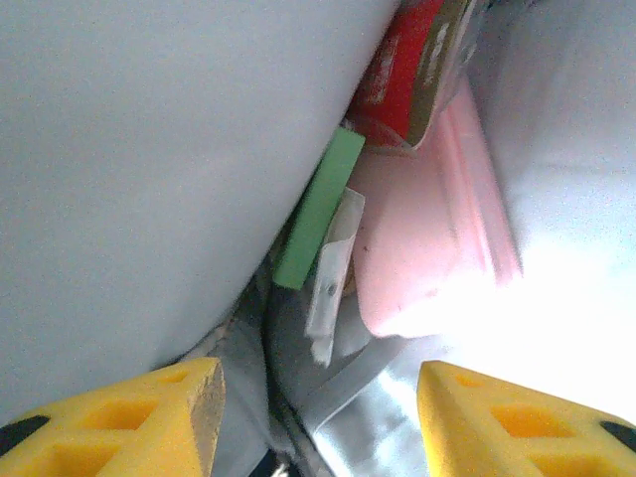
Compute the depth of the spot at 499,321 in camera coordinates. It's roughly 21.2 centimeters from the lens.
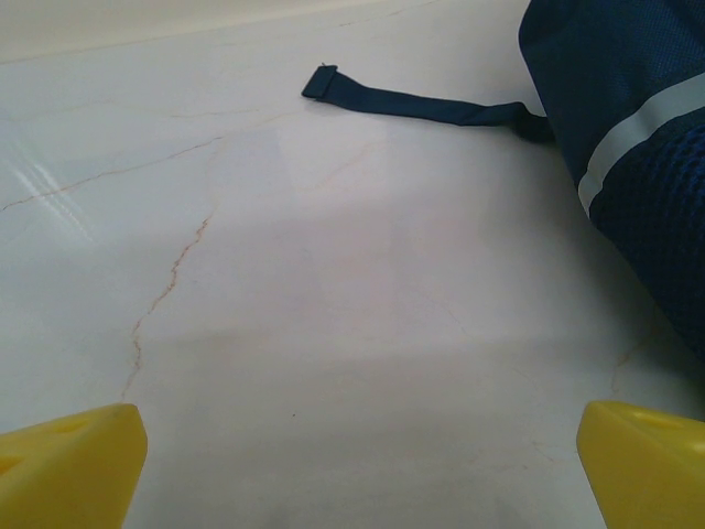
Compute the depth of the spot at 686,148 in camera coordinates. It's roughly 11.6 centimeters from the lens.
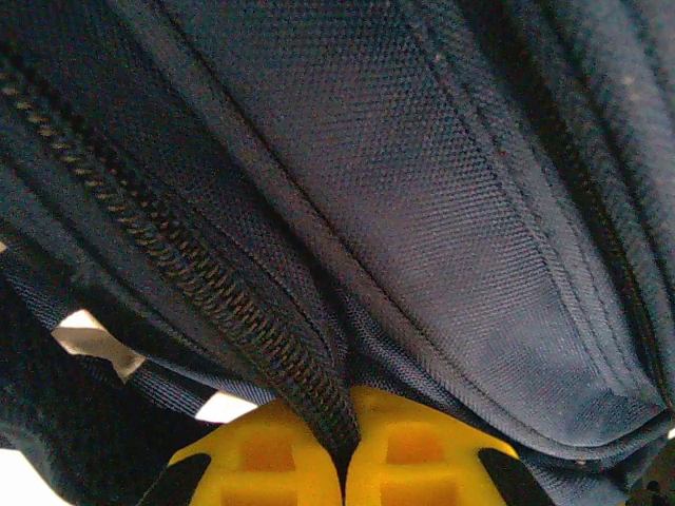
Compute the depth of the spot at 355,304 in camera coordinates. It's roughly 8.5 centimeters from the lens.
